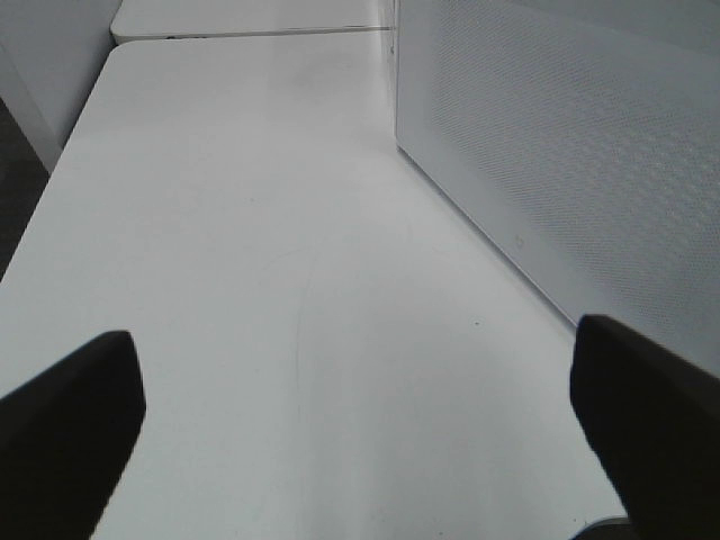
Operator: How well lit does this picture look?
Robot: It is evenly lit, with soft light and no harsh shadows.
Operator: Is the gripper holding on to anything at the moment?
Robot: No, nothing
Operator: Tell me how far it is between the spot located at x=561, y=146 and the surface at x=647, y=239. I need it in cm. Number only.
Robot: 7.4
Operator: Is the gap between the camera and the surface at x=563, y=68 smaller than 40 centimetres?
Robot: Yes.
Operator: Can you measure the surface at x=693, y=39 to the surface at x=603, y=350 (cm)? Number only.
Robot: 20.1
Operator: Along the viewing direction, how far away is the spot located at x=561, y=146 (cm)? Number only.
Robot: 34.3
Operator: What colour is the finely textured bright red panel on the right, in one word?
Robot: Grey
